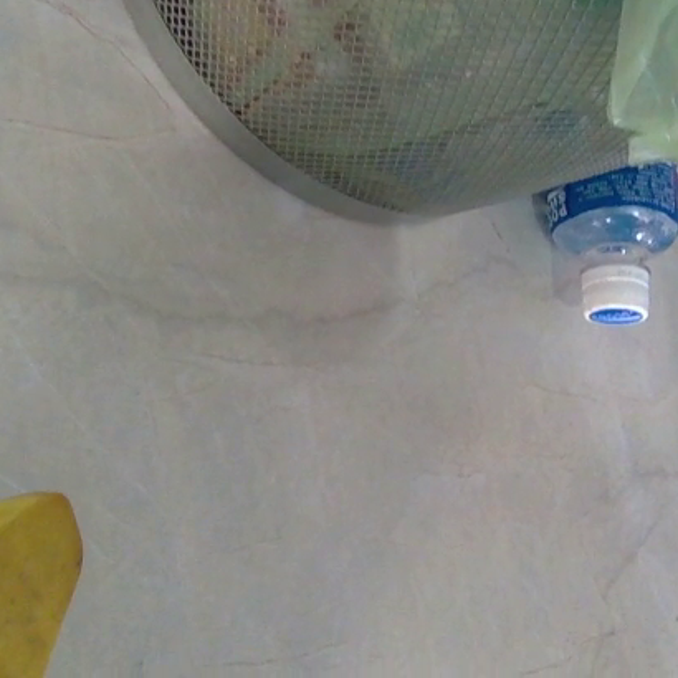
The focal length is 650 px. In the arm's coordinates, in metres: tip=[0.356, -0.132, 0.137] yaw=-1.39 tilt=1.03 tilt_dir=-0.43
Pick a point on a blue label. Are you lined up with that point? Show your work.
Blue label: at (647, 186)
Where the gripper would land, going straight down: (104, 517)
Error right in the image ≈ 0.200 m
Error up in the image ≈ 0.140 m
Image right, in the arm's axes = (cos(yaw), sin(yaw)) = (cos(-1.39), sin(-1.39)) = (0.180, -0.984)
Image up, in the arm's axes = (-sin(yaw), cos(yaw)) = (0.984, 0.180)
Move = error right × image right + error up × image up = 0.200 × (0.180, -0.984) + 0.140 × (0.984, 0.180) = (0.174, -0.172) m
New position = tip + move = (0.356, -0.132) + (0.174, -0.172) = (0.530, -0.304) m
Distance to move = √(0.174² + (-0.172)²) = 0.245 m
Lined up (within 0.02 m)? 0.245 ≥ 0.02, so no
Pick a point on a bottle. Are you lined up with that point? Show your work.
Bottle: at (614, 219)
Where the gripper would land, going straight down: (104, 517)
Error right in the image ≈ 0.194 m
Error up in the image ≈ 0.127 m
Image right, in the arm's axes = (cos(yaw), sin(yaw)) = (cos(-1.39), sin(-1.39)) = (0.180, -0.984)
Image up, in the arm's axes = (-sin(yaw), cos(yaw)) = (0.984, 0.180)
Move = error right × image right + error up × image up = 0.194 × (0.180, -0.984) + 0.127 × (0.984, 0.180) = (0.160, -0.168) m
New position = tip + move = (0.356, -0.132) + (0.160, -0.168) = (0.516, -0.300) m
Distance to move = √(0.160² + (-0.168)²) = 0.232 m
Lined up (within 0.02 m)? 0.232 ≥ 0.02, so no
